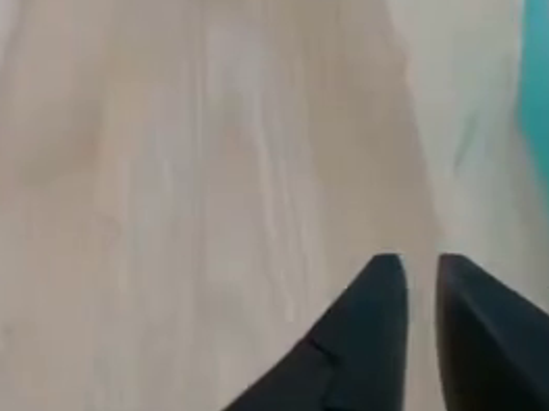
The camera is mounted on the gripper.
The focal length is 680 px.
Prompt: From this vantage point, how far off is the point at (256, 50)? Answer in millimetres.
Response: 321mm

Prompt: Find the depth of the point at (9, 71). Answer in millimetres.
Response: 323mm

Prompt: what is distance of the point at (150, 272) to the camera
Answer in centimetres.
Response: 25.8cm

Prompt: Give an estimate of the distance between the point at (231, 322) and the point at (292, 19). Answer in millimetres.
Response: 162mm

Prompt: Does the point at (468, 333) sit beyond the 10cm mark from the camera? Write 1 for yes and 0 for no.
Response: 0

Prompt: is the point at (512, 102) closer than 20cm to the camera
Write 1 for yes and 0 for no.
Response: 0

